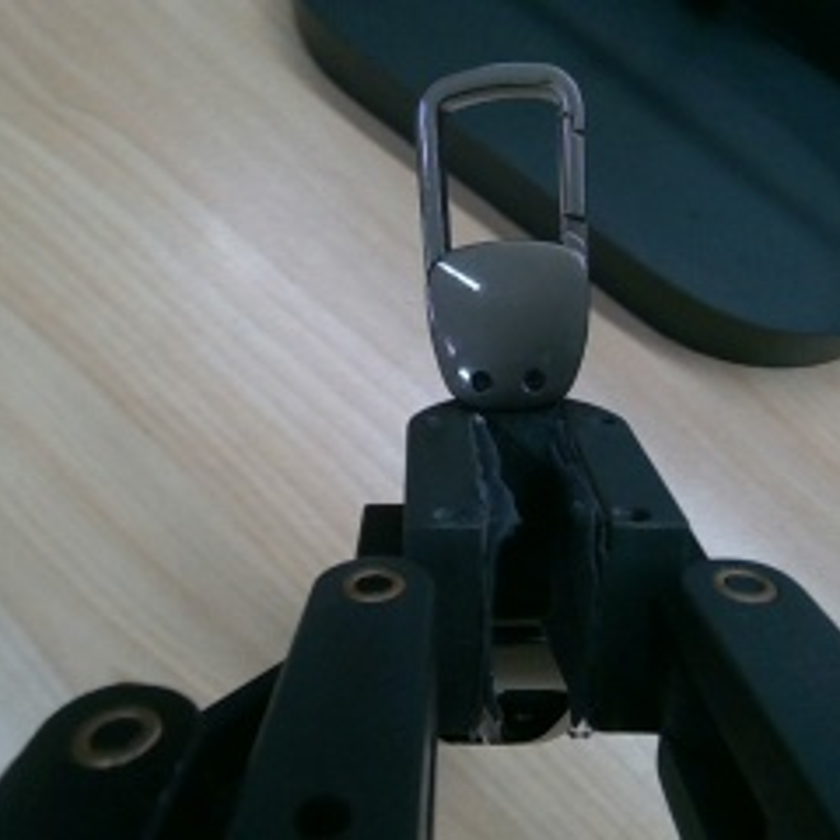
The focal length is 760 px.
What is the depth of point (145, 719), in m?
0.058
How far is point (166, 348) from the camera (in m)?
0.264
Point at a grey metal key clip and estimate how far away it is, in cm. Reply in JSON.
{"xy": [505, 288], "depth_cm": 10.7}
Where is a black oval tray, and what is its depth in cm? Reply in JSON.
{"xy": [789, 187], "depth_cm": 29.9}
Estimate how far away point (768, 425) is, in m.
0.267
